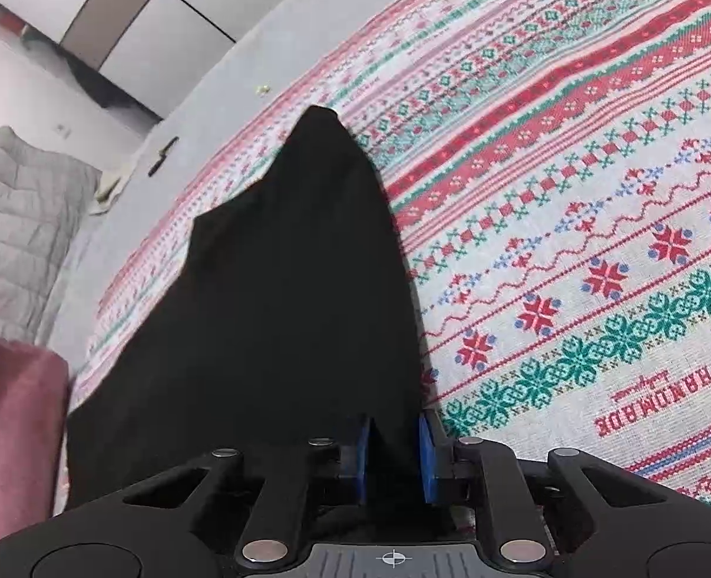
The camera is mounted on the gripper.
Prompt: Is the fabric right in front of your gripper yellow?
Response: No, the fabric in front of my gripper is black.

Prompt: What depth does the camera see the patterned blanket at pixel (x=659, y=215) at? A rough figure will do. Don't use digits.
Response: Fourteen centimetres

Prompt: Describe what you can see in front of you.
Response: A piece of black fabric lies in front of my gripper, on top of a white cloth with red, green and blue patterned bands. Beyond the cloth is a pale grey surface with a few small items on it. At the left edge there is grey quilted material and something pinkish red.

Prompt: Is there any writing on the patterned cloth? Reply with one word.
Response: Yes

